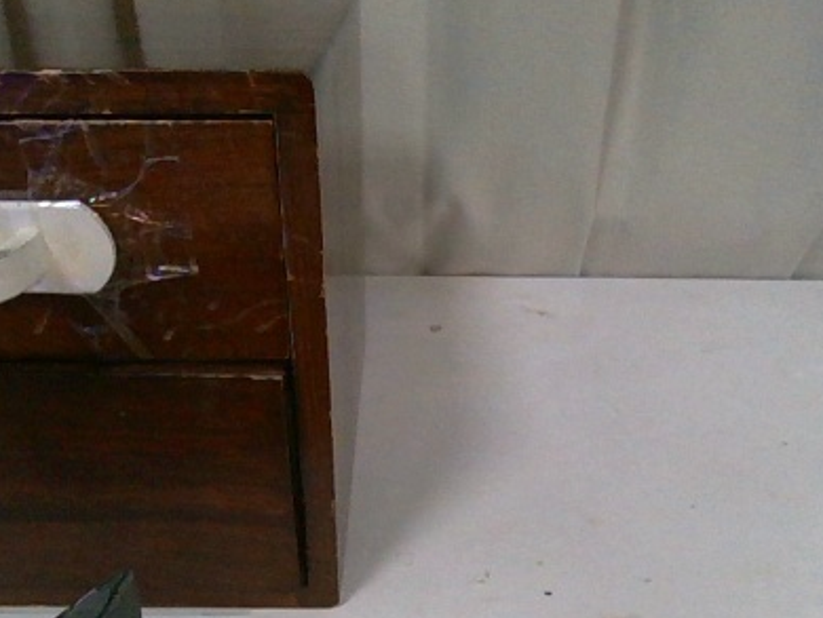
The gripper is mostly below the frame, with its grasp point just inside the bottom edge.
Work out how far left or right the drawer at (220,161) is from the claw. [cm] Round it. 6cm to the left.
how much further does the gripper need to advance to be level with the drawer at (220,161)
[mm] 175mm.
